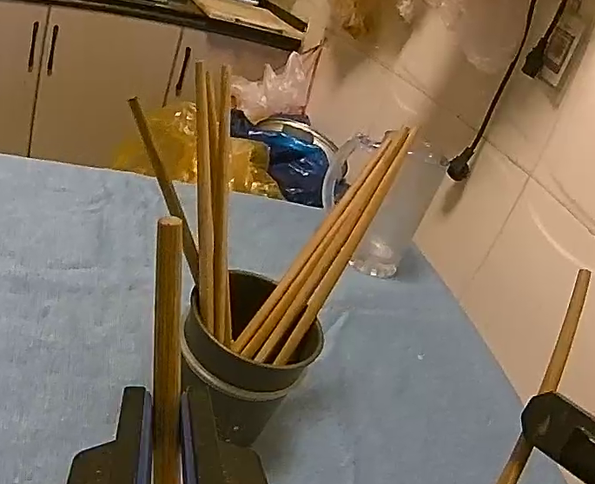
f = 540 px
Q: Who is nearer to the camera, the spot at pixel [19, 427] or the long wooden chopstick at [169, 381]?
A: the long wooden chopstick at [169, 381]
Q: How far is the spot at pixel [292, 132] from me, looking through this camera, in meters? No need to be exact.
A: 1.06 m
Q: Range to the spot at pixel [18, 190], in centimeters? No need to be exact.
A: 49 cm
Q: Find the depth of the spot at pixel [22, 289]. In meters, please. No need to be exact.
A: 0.38 m
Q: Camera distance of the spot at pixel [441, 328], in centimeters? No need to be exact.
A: 58 cm
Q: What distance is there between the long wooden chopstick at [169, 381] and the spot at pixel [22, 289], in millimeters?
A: 324 mm
